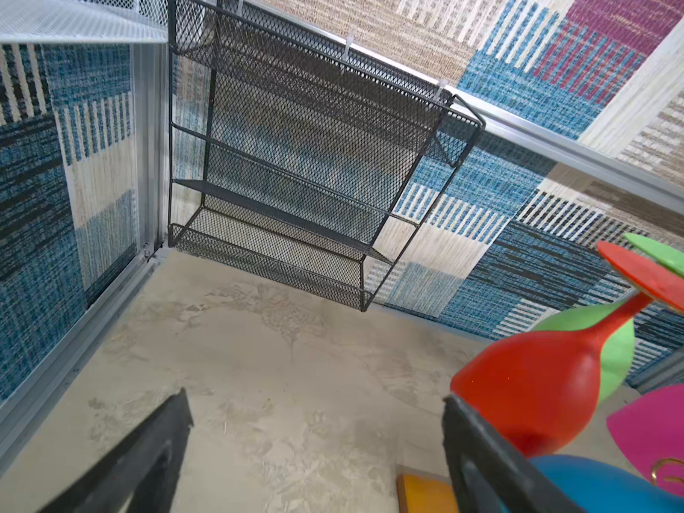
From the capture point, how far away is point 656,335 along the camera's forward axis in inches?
28.94

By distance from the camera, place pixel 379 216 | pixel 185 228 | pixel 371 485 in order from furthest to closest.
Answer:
pixel 379 216, pixel 185 228, pixel 371 485

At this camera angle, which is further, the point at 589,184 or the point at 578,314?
the point at 589,184

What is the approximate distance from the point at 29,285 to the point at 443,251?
64.0 centimetres

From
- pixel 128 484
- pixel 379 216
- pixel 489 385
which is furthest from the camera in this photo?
pixel 379 216

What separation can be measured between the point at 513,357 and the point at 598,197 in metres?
0.456

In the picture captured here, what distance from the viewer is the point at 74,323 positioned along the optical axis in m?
0.400

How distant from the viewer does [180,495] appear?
287 mm

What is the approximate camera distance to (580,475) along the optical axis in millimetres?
185

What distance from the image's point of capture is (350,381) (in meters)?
0.465

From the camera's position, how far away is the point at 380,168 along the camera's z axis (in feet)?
1.608

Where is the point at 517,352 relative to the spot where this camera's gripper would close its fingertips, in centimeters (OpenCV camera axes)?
(14.8, 2.3, 15.1)

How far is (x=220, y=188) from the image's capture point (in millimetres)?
469

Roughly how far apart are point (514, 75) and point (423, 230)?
0.257 metres

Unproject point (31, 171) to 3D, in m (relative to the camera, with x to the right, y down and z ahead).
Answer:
(-0.320, -0.082, 0.263)

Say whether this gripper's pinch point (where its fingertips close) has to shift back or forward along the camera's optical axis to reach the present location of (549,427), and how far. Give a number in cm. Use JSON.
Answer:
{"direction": "forward", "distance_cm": 13.8}

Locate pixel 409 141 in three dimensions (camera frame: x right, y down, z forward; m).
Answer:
(0.092, -0.153, 0.412)

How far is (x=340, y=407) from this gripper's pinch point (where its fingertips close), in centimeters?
36.7

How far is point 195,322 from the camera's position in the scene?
1.412 ft

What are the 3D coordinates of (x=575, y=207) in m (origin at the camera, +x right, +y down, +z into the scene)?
(0.411, -0.082, 0.552)

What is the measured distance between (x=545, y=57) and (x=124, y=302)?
0.688 m

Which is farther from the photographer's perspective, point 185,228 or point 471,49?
point 185,228

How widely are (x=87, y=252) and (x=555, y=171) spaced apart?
746 millimetres

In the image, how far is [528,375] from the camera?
0.236 metres

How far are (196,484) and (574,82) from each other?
676 mm

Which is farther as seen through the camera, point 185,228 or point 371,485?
point 185,228

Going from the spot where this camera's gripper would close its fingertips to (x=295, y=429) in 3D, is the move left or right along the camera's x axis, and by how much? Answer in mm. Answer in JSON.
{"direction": "left", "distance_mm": 54}
